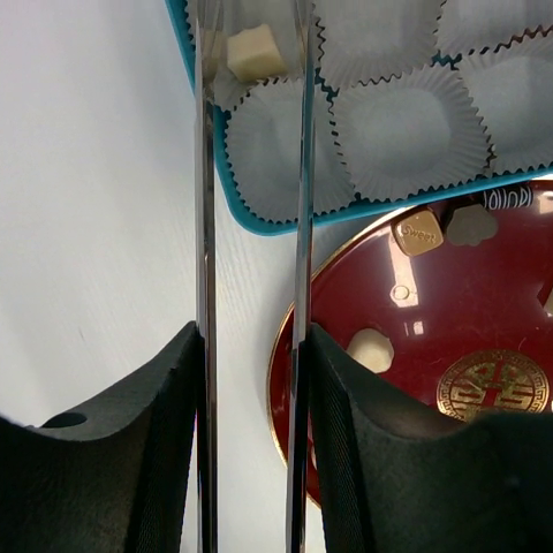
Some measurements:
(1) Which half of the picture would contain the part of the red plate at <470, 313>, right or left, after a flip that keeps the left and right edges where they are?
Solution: right
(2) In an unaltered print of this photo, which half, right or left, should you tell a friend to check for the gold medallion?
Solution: right
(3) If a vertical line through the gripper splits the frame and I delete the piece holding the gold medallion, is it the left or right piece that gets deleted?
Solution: right
